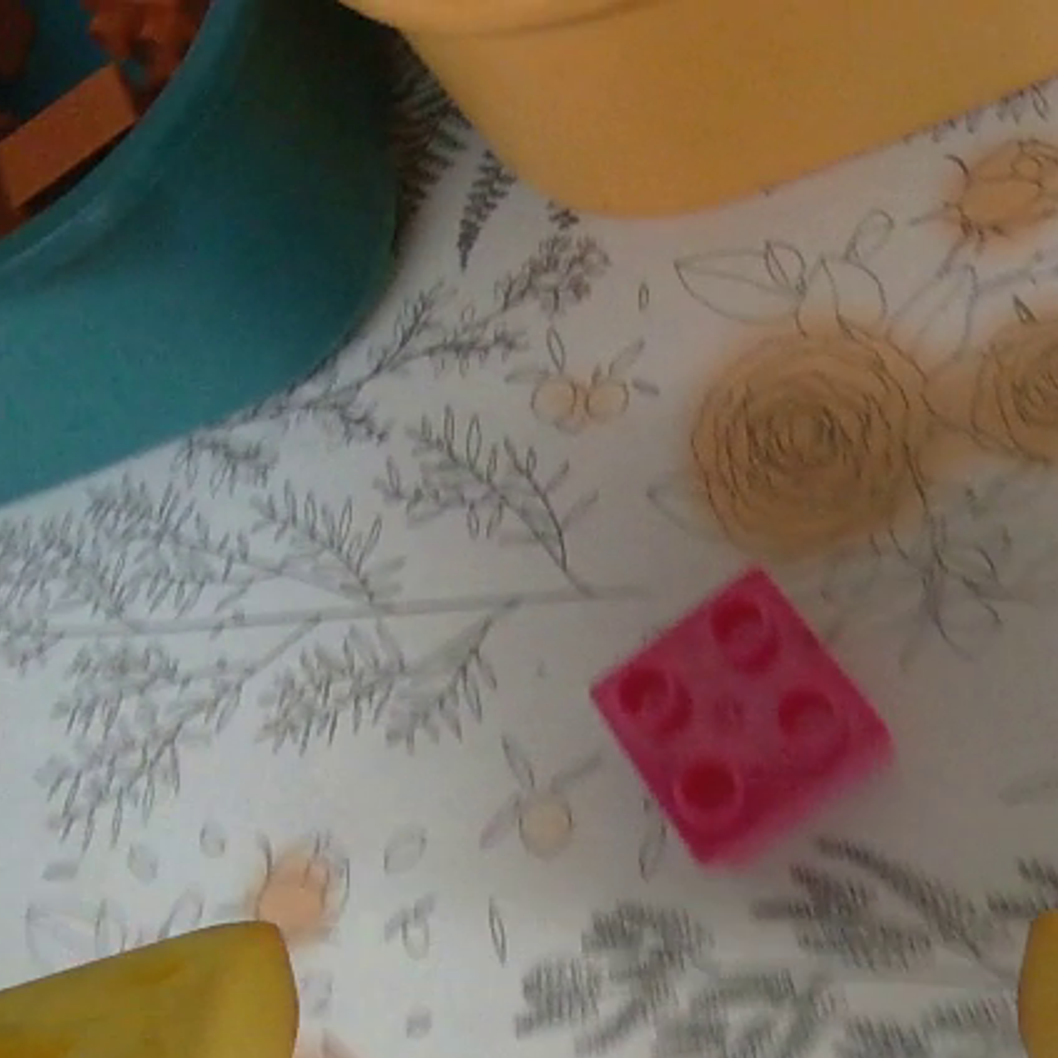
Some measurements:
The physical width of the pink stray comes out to 31 millimeters.
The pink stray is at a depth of 134 millimeters.
